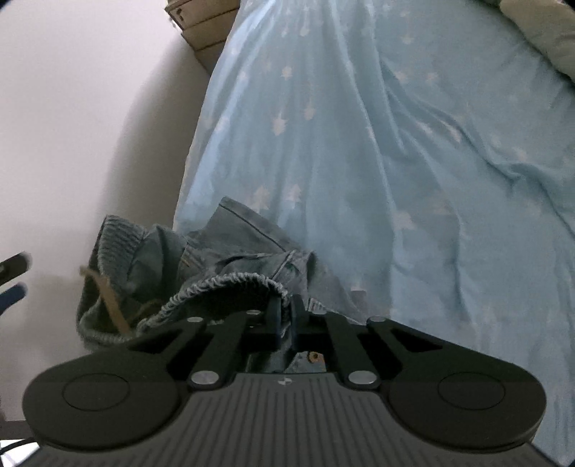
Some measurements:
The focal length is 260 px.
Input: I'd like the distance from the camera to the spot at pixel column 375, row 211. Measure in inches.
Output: Approximately 12.6 in
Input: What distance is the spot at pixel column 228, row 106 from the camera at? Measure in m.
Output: Approximately 0.446 m
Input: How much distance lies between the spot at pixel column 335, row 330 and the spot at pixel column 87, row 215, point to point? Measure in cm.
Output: Approximately 80.9 cm
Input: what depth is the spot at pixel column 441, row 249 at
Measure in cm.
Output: Approximately 28.1 cm
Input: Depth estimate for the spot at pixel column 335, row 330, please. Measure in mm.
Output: Approximately 80 mm
